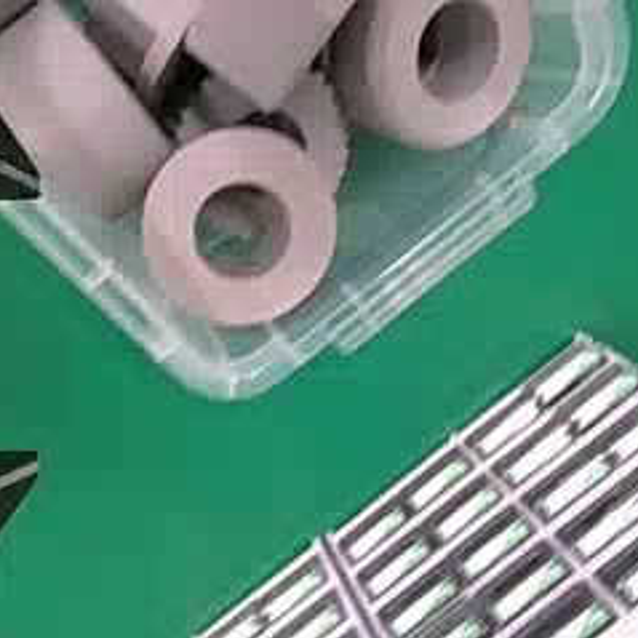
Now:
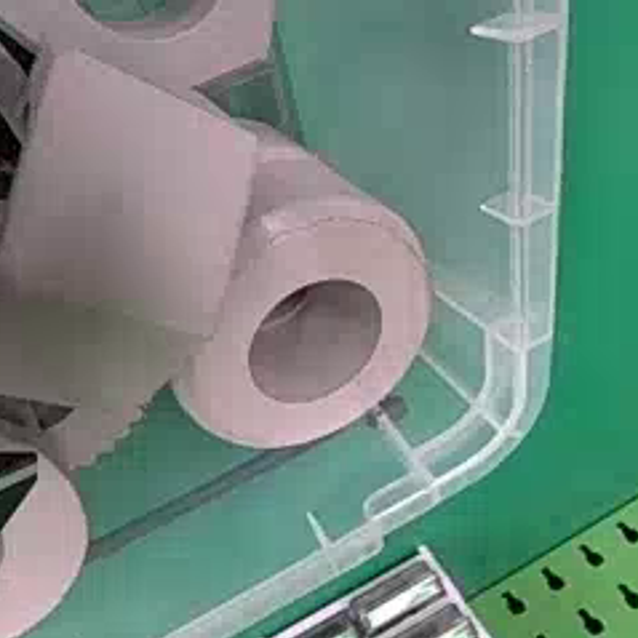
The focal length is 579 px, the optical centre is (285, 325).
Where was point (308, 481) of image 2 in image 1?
[471, 172]
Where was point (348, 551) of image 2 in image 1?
[510, 196]
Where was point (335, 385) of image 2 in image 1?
[475, 91]
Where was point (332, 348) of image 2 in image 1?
[466, 74]
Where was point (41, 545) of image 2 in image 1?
[314, 216]
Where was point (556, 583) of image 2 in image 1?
out of view
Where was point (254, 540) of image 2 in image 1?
[444, 209]
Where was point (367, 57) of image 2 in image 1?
out of view
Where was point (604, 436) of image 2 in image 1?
out of view
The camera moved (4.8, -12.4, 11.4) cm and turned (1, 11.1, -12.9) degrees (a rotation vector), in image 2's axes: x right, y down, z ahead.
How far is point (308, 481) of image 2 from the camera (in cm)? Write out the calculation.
In image 1: (471, 172)
Lens distortion: small
Corrected for the turn = (471, 172) rotated by (-1, -11.1, 12.9) degrees = (380, 220)
Parallax in y = 220 - 481 = -261 px
Pixels from centre = 220 - 325 = -105 px
Depth = (focal length × move down - pixels from centre × move ahead) / parallax = (579 × (-12.4) - (-105) × 11.4) / (-261) = (-7179.6 - (-1197)) / (-261) = -5982.6 / (-261) = 22.9 cm
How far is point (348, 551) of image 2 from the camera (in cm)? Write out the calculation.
In image 1: (510, 196)
Lens distortion: small
Corrected for the turn = (510, 196) rotated by (-1, -11.1, 12.9) degrees = (409, 252)
Parallax in y = 252 - 551 = -299 px
Pixels from centre = 252 - 325 = -73 px
Depth = (focal length × move down - pixels from centre × move ahead) / parallax = (579 × (-12.4) - (-73) × 11.4) / (-299) = (-7179.6 - (-832.2)) / (-299) = -6347.4 / (-299) = 21.2 cm
